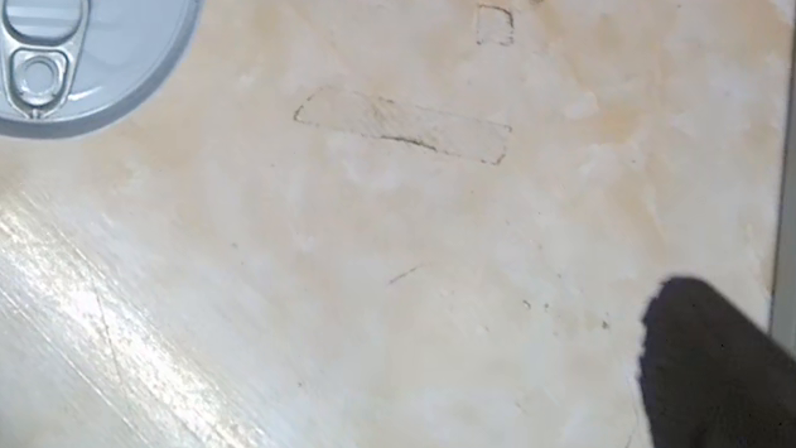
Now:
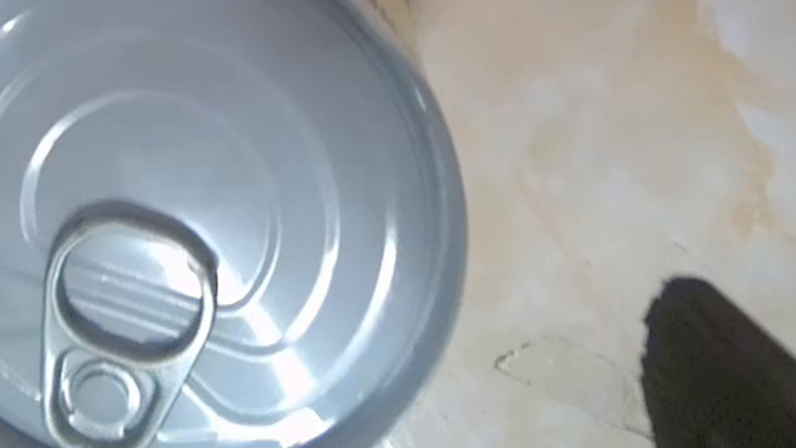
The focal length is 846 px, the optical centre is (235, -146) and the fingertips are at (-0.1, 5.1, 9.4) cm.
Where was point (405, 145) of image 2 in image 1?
out of view
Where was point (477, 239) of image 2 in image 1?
[263, 28]
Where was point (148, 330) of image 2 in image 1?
[56, 30]
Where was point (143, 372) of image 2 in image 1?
[57, 56]
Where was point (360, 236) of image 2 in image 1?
out of view
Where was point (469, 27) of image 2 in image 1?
out of view
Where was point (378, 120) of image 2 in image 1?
out of view
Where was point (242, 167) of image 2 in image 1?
out of view
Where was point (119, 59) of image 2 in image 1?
out of view
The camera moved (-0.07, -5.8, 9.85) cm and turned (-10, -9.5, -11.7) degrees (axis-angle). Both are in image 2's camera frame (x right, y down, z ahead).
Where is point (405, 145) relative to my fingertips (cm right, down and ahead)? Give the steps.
Same point in image 1: out of view, so can't triangulate
Depth: about 9.6 cm
Right of the camera: about 1.9 cm
Down from the camera: about 3.1 cm
Offset = (right, down, depth) - fingertips = (1.9, 3.1, 9.6) - (-0.1, 5.1, 9.4) = (2.0, -2.0, 0.2) cm
If I closed now, would that point be between the fingertips? maybe
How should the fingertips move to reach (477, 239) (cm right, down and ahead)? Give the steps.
Same point in image 1: (263, 28)
Lens distortion: small
Corrected for the turn = (263, 28) rotated by (10, 9.5, 11.7) degrees = (382, -103)
Disparity in y = -103 - 239 = -342 px
Pixels from centre = -103 - (-146) = 43 px
Depth = (focal length * move down - pixels from centre * move ahead) / disparity = (846 * (-5.8) - 43 * 9.85) / (-342) = (-4906.8 - 423.55) / (-342) = -5330.35 / (-342) = 15.6 cm
Right of the camera: about 4.5 cm
Down from the camera: about 6.6 cm
Offset = (right, down, depth) - fingertips = (4.5, 6.6, 15.6) - (-0.1, 5.1, 9.4) = (4.6, 1.5, 6.2) cm
If I closed now, would that point be between the fingertips? no
